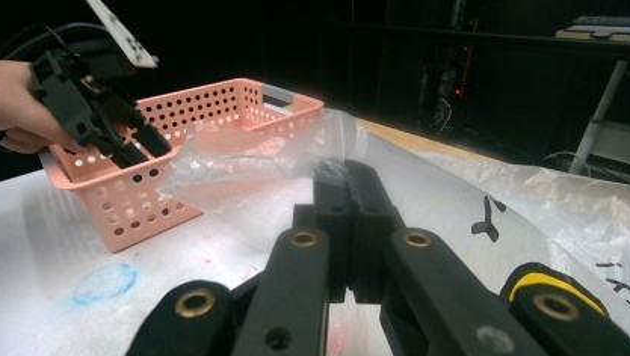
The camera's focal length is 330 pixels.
> From where the camera sits, does point column 564, row 168 lie nearer than the pink basket @ column 177, row 116? Answer yes or no.
No
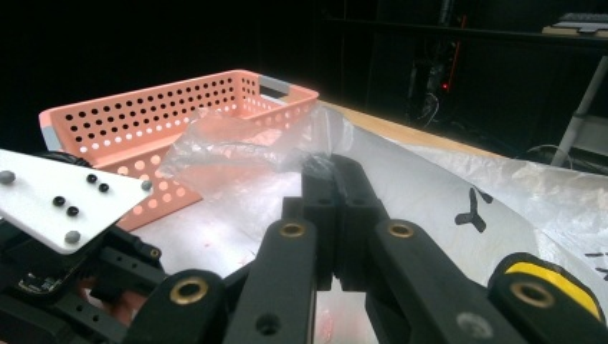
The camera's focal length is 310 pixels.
> From where the camera sits, does point column 221, row 271 lie nearer than point column 202, row 39? Answer yes or no.
Yes
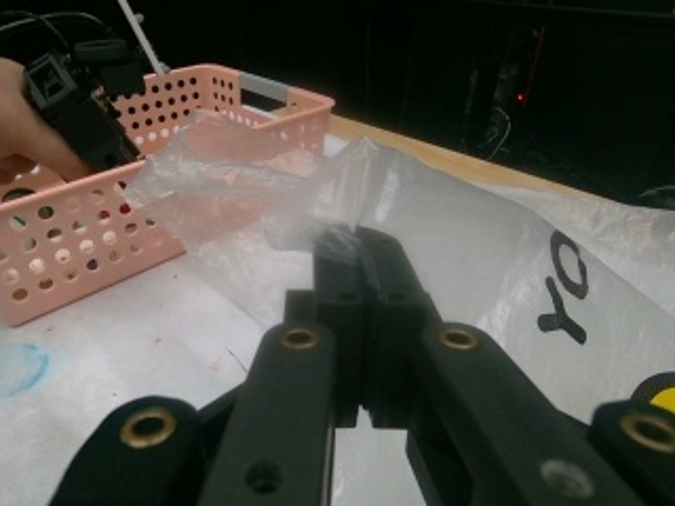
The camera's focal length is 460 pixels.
> From where the camera sits, does point column 671, row 197 lie nearer than point column 553, row 47? Answer yes or no.
Yes
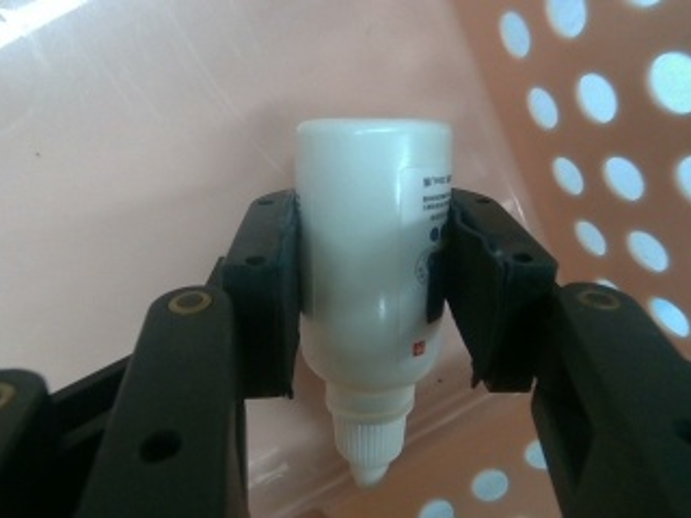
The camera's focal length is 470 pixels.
> From where the camera sits, does the pink basket @ column 644, row 139 lie nearer than point column 530, row 102? Answer yes or no.
Yes
